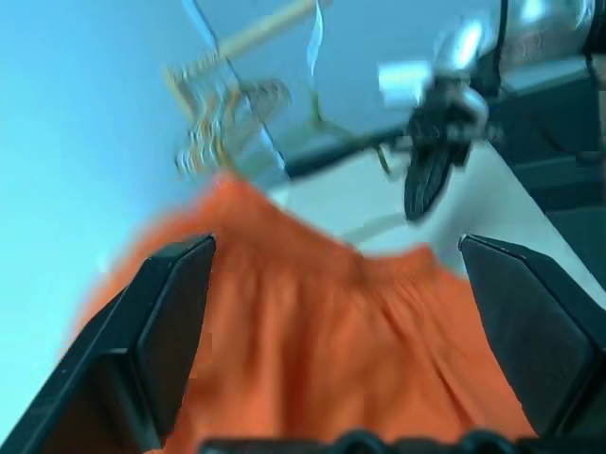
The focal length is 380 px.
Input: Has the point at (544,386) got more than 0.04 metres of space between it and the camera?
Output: Yes
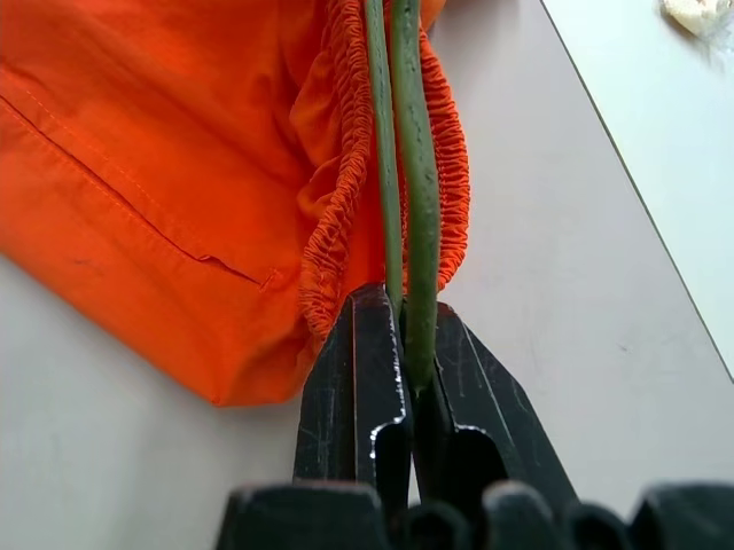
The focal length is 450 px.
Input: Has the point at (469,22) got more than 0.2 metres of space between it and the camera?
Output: Yes
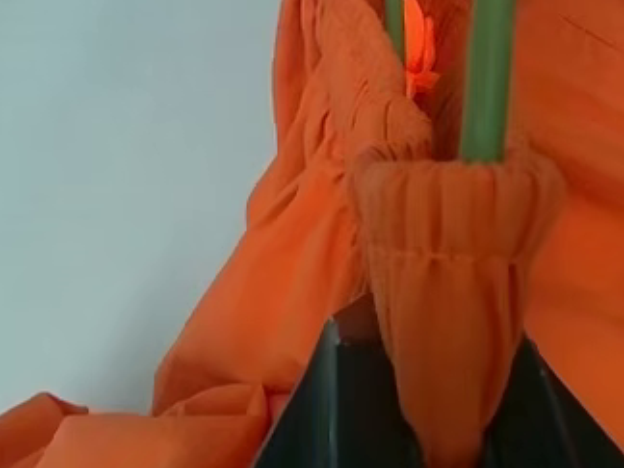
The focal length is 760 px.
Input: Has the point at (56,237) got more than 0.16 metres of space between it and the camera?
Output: Yes
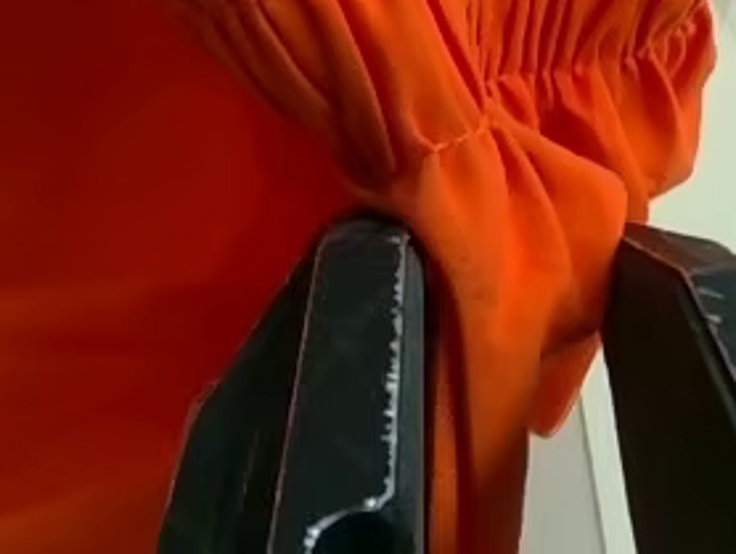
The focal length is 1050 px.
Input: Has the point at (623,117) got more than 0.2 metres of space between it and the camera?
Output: No
